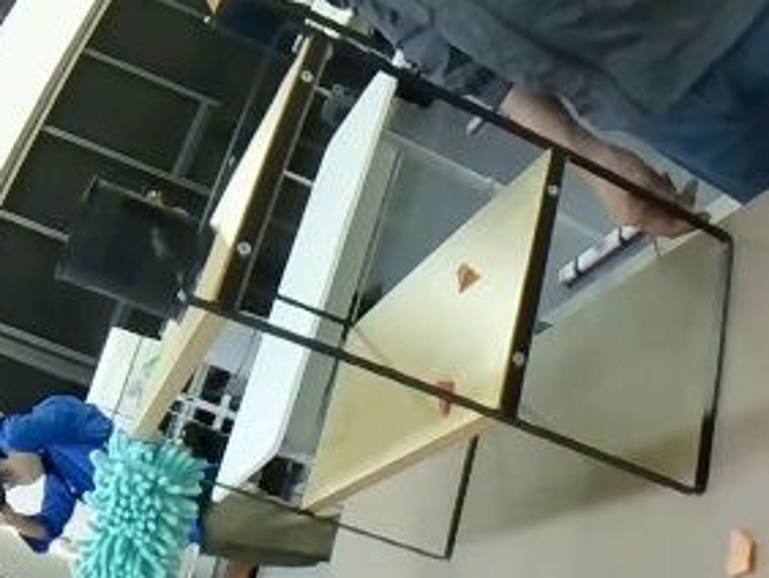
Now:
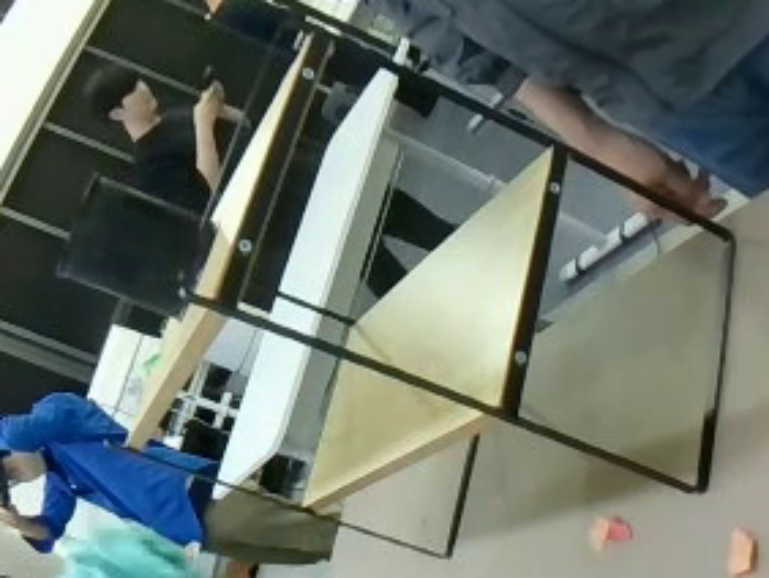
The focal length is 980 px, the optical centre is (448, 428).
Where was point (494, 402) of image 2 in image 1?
[493, 403]
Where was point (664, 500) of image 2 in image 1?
[662, 501]
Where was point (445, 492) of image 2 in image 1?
[445, 493]
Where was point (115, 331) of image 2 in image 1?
[115, 333]
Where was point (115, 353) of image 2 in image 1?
[115, 355]
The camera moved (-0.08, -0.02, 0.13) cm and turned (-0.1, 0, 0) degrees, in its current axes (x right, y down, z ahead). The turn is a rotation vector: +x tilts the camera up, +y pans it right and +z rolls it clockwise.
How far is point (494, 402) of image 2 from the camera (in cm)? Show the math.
Match in image 1: (493, 403)
Lens distortion: small
Corrected for the turn = (493, 403) rotated by (0.1, 0, 0) degrees = (493, 401)
Shift in x = 493 - 494 = -1 px, too small to triangulate
Depth: about 59.3 cm
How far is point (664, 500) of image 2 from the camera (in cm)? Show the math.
Match in image 1: (662, 501)
Lens distortion: small
Corrected for the turn = (662, 501) rotated by (0.1, 0, 0) degrees = (662, 499)
Shift in x = 662 - 664 = -2 px, too small to triangulate
Depth: about 68.1 cm
